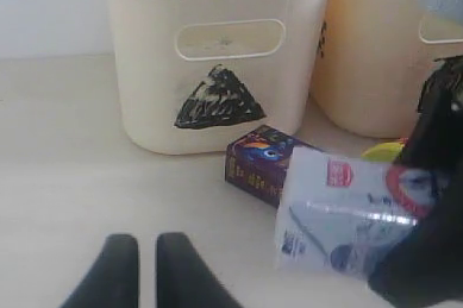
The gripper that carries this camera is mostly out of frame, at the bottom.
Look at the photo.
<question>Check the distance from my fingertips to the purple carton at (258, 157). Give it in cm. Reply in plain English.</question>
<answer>Distance from the fingertips to the purple carton: 31.3 cm.</answer>
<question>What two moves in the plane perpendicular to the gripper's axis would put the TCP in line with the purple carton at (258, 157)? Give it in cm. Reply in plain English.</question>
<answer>It's 7.8 cm right and 8.8 cm down.</answer>
